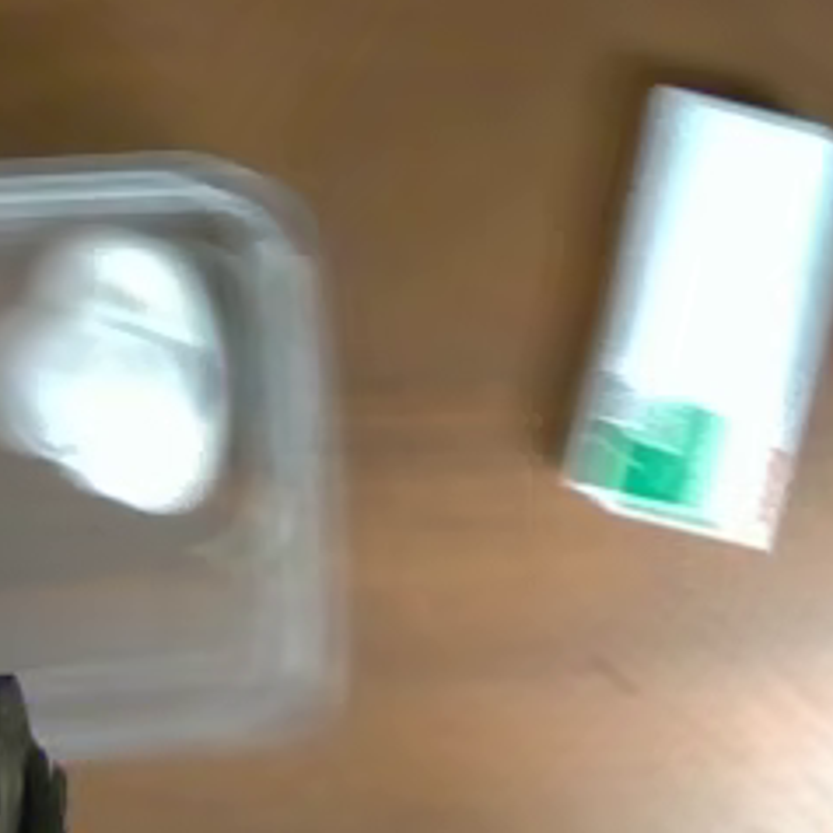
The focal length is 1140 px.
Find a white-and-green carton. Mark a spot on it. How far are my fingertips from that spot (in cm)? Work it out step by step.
Where the fingertips would meet: pixel (417, 738), depth ≈ 9.5 cm
White-and-green carton: pixel (747, 208), depth ≈ 32.9 cm
Forward = object depth - fingertip depth = 32.9 - 9.5 = 23.4 cm
Right of the fingertips ≈ 9.5 cm
Down from the fingertips ≈ -6.8 cm
Distance = √(forward² + right² + down²) = √(23.4² + 9.5² + (-6.8)²) = 26.2 cm
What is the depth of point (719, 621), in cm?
36.3
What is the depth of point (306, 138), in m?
0.35
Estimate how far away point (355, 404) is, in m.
0.36
